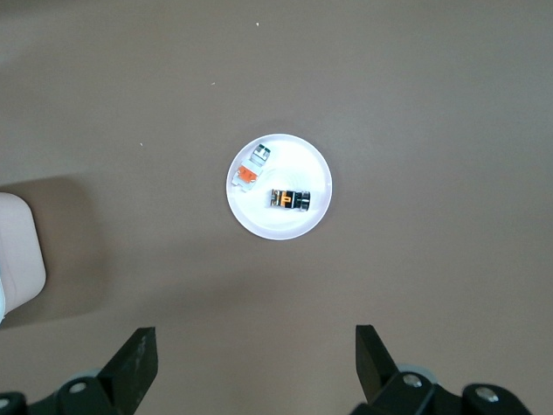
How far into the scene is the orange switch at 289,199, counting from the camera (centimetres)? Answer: Approx. 57.9 cm
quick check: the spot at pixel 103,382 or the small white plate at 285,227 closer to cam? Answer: The spot at pixel 103,382
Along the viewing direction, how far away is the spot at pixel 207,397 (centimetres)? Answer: Approx. 63.4 cm
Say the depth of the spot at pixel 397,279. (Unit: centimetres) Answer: Approx. 61.7 cm
